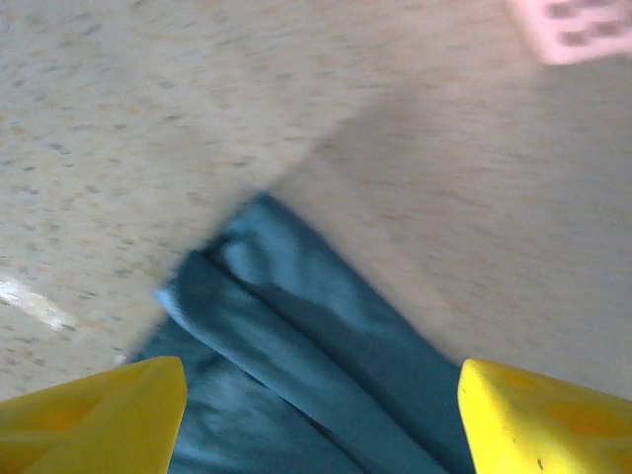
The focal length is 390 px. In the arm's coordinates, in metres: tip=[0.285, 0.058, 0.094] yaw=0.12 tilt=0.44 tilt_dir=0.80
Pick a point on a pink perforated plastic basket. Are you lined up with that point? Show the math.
Pink perforated plastic basket: at (569, 32)
Where the gripper would land: (259, 280)
Offset right in the image ≈ 0.141 m
Offset up in the image ≈ 0.108 m
Image right, in the arm's axes = (cos(yaw), sin(yaw)) = (cos(0.12), sin(0.12)) = (0.993, 0.120)
Image up, in the arm's axes = (-sin(yaw), cos(yaw)) = (-0.120, 0.993)
Move = offset right × image right + offset up × image up = 0.141 × (0.993, 0.120) + 0.108 × (-0.120, 0.993) = (0.127, 0.124) m
Target = tip + move = (0.285, 0.058) + (0.127, 0.124) = (0.412, 0.182) m
Length of the move = √(0.127² + 0.124²) = 0.177 m
Lined up (within 0.02 m)? 0.177 ≥ 0.02, so no
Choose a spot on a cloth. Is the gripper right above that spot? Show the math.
Cloth: at (310, 379)
Where the gripper would land: (259, 280)
Offset right in the image ≈ 0.024 m
Offset up in the image ≈ -0.055 m
Image right, in the arm's axes = (cos(yaw), sin(yaw)) = (cos(0.12), sin(0.12)) = (0.993, 0.120)
Image up, in the arm's axes = (-sin(yaw), cos(yaw)) = (-0.120, 0.993)
Move = offset right × image right + offset up × image up = 0.024 × (0.993, 0.120) + (-0.055) × (-0.120, 0.993) = (0.030, -0.052) m
Target = tip + move = (0.285, 0.058) + (0.030, -0.052) = (0.315, 0.006) m
Length of the move = √(0.030² + (-0.052)²) = 0.060 m
Lined up (within 0.02 m)? 0.060 ≥ 0.02, so no
